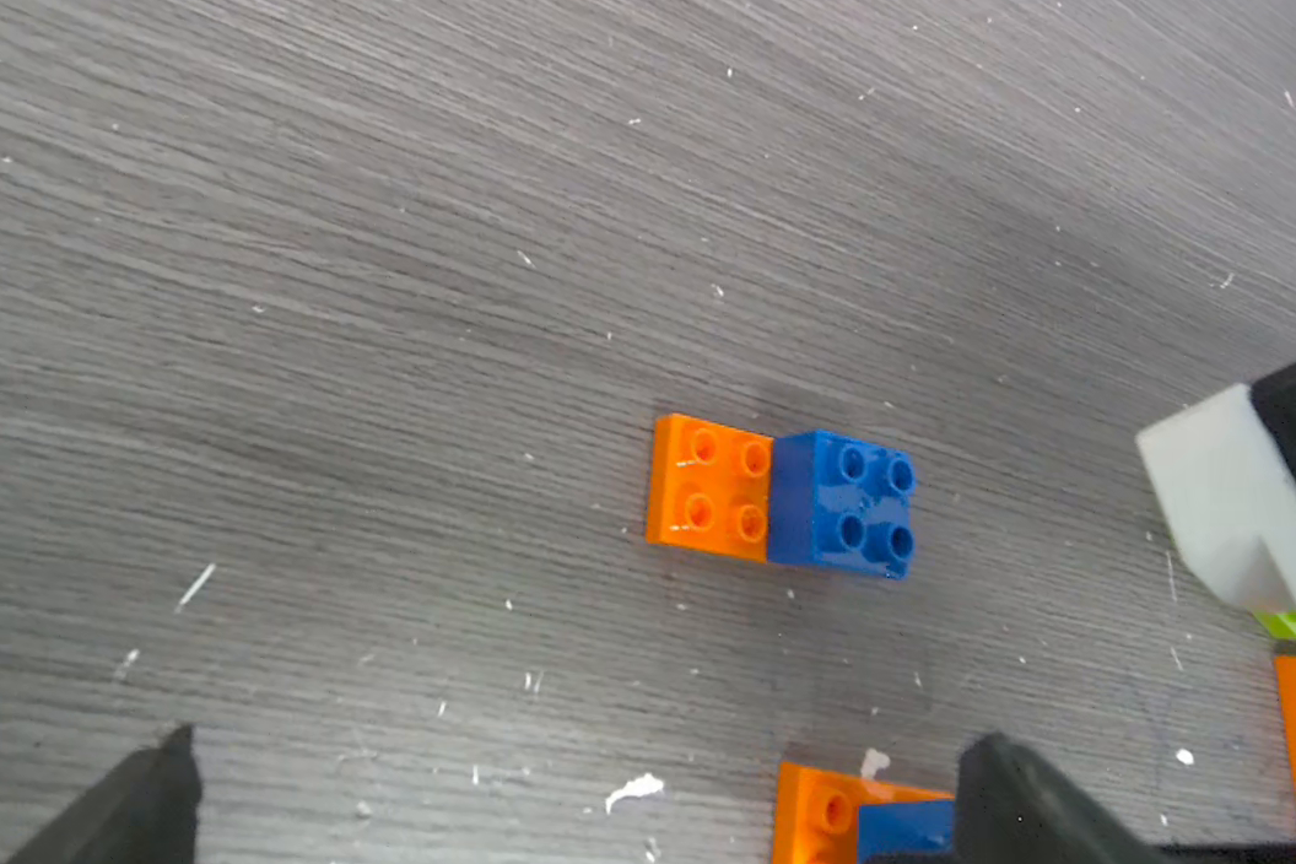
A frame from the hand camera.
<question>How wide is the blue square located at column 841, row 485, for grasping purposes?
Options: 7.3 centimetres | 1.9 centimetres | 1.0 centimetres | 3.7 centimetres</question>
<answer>3.7 centimetres</answer>
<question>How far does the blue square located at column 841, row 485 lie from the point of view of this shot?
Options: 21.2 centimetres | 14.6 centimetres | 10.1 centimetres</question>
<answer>21.2 centimetres</answer>
